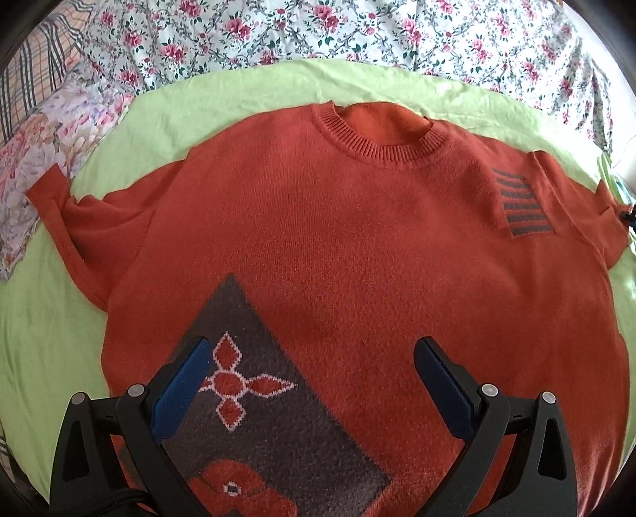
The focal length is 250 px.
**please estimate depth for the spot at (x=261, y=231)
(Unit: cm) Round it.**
18 centimeters

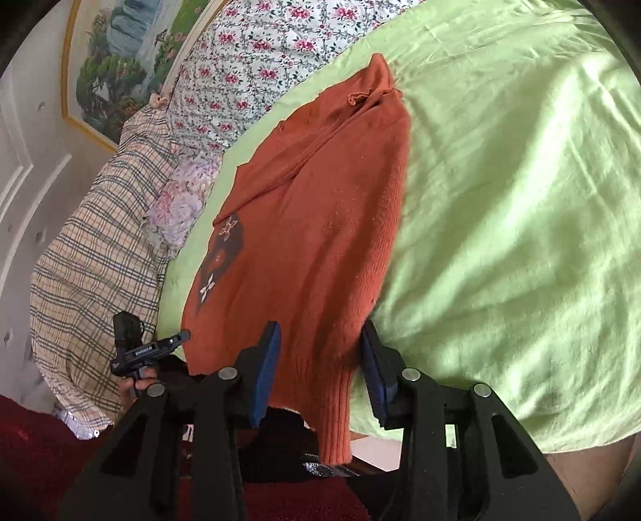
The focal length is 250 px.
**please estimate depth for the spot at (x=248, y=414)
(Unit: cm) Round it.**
6 centimeters

